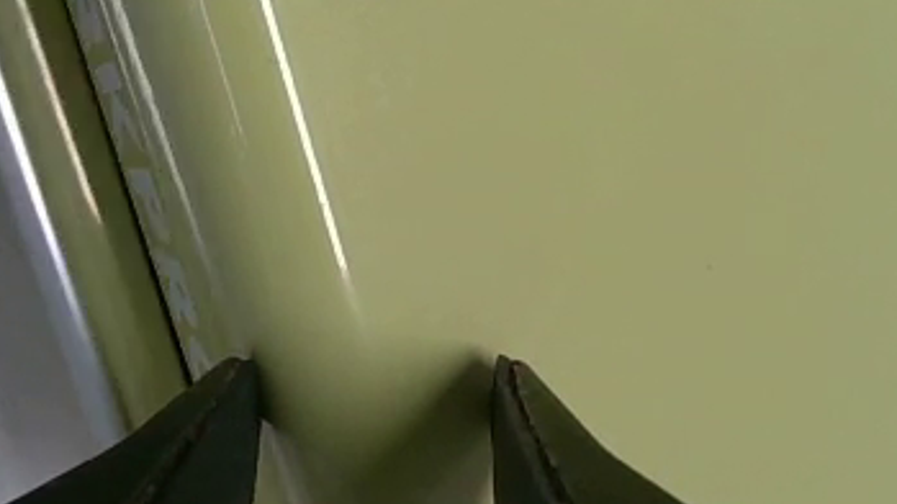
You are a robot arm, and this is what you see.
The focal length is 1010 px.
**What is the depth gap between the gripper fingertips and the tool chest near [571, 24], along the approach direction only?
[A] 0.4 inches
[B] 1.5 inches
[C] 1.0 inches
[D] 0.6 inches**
B

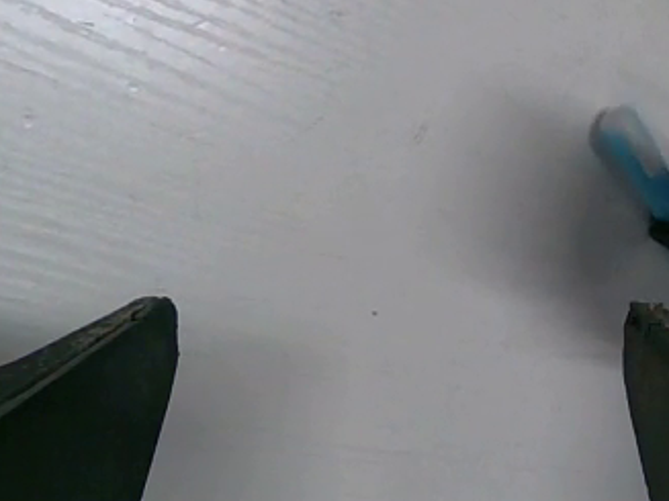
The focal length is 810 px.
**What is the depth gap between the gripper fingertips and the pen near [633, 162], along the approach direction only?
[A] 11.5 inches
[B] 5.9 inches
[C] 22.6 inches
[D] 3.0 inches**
B

